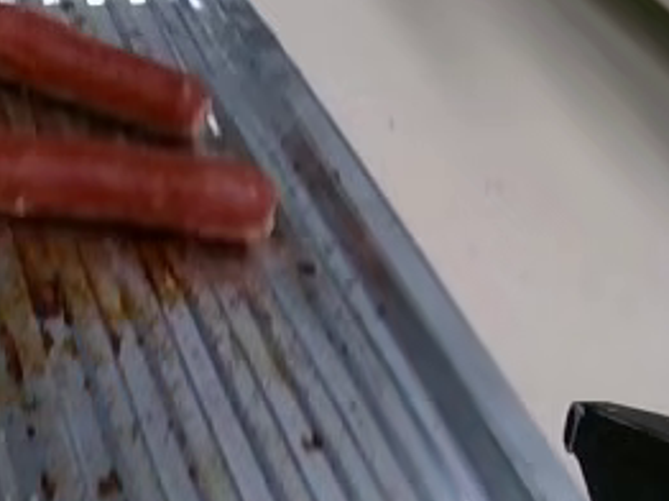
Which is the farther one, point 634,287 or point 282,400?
point 634,287

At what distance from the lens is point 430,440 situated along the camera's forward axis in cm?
20.0

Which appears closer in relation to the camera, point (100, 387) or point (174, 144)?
point (100, 387)

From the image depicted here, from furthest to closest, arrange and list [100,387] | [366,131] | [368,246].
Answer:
[366,131] > [368,246] > [100,387]

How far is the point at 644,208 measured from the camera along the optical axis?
0.991 feet

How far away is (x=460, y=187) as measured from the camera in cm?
29.1

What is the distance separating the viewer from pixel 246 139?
0.869 feet

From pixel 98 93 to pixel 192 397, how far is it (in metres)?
0.090

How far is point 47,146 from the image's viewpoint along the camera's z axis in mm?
215

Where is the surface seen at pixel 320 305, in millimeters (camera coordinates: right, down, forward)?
(-3, 12, 224)

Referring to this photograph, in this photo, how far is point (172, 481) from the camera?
179 mm

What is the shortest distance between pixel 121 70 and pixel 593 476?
0.585ft

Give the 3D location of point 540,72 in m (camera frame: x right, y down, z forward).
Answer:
(0.065, -0.056, 0.346)

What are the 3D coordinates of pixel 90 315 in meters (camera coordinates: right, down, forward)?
(-0.051, 0.013, 0.206)

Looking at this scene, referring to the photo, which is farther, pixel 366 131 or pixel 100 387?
pixel 366 131

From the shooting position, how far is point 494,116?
323mm

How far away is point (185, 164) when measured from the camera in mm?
224

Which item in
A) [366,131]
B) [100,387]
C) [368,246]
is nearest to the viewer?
[100,387]

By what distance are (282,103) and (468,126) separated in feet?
0.214

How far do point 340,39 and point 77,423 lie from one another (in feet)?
0.618

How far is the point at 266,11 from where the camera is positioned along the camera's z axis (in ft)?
1.105

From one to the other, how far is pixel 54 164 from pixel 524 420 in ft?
0.364

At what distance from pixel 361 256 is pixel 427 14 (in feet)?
0.492
